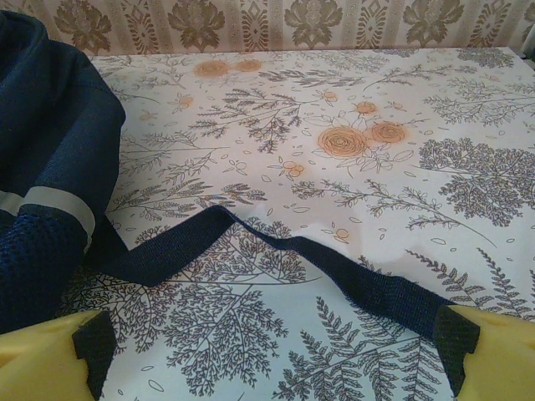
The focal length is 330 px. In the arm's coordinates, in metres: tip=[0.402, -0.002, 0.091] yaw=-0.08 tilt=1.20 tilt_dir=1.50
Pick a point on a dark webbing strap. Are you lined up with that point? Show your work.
Dark webbing strap: at (367, 285)
Where the gripper would land, going straight down: (279, 393)
Gap right in the image: about 0.050 m
Gap up in the image: about 0.050 m
Image right, in the arm's axes = (cos(yaw), sin(yaw)) = (cos(-0.08), sin(-0.08)) = (0.997, -0.080)
Image up, in the arm's axes = (-sin(yaw), cos(yaw)) = (0.080, 0.997)
Move = gap right * image right + gap up * image up = 0.050 * (0.997, -0.080) + 0.050 * (0.080, 0.997) = (0.054, 0.046) m
New position = tip + move = (0.402, -0.002) + (0.054, 0.046) = (0.456, 0.044) m
Length of the move = sqrt(0.054^2 + 0.046^2) = 0.071 m
Lined up (within 0.02 m)? 0.071 >= 0.02, so no
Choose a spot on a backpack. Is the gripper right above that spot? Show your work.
Backpack: at (51, 167)
Where the gripper would land, going straight down: (279, 393)
Gap right in the image: about -0.107 m
Gap up in the image: about 0.086 m
Image right, in the arm's axes = (cos(yaw), sin(yaw)) = (cos(-0.08), sin(-0.08)) = (0.997, -0.080)
Image up, in the arm's axes = (-sin(yaw), cos(yaw)) = (0.080, 0.997)
Move = gap right * image right + gap up * image up = -0.107 * (0.997, -0.080) + 0.086 * (0.080, 0.997) = (-0.100, 0.094) m
New position = tip + move = (0.402, -0.002) + (-0.100, 0.094) = (0.302, 0.092) m
Length of the move = sqrt((-0.100)^2 + 0.094^2) = 0.137 m
Lined up (within 0.02 m)? 0.137 >= 0.02, so no
